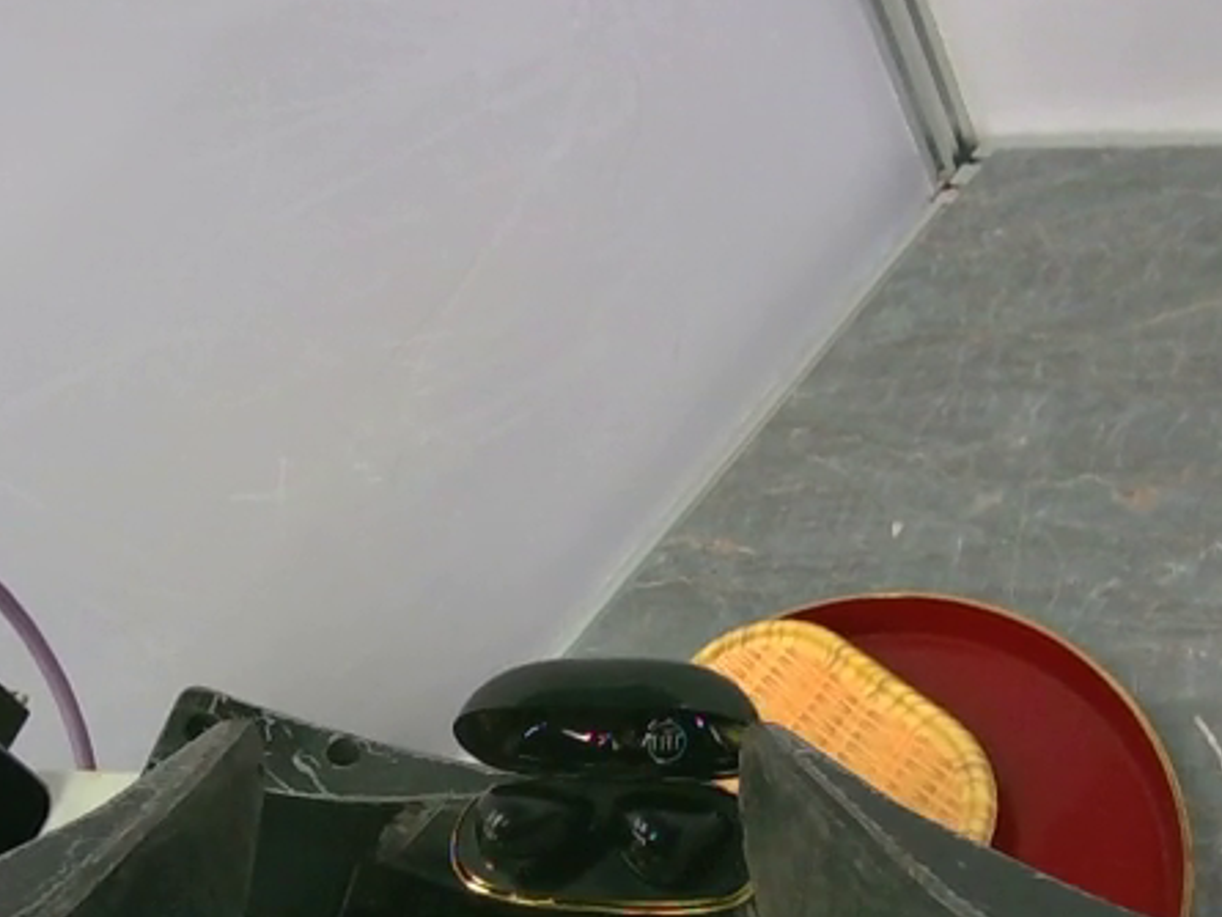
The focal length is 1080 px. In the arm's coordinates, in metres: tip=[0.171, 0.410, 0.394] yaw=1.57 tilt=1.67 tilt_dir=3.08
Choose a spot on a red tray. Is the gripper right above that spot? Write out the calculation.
Red tray: at (1077, 756)
Going straight down, the gripper lands at: (622, 865)
Offset right in the picture ≈ 0.070 m
Offset up in the picture ≈ 0.210 m
Picture right, in the arm's axes = (cos(yaw), sin(yaw)) = (cos(1.57), sin(1.57)) = (0.001, 1.000)
Picture up, in the arm's axes = (-sin(yaw), cos(yaw)) = (-1.000, 0.001)
Move = offset right · picture right + offset up · picture up = 0.070 · (0.001, 1.000) + 0.210 · (-1.000, 0.001) = (-0.210, 0.070) m
Target = tip + move = (0.171, 0.410) + (-0.210, 0.070) = (-0.039, 0.480) m
Length of the move = √((-0.210)² + 0.070²) = 0.221 m
Lined up (within 0.02 m)? 0.221 ≥ 0.02, so no
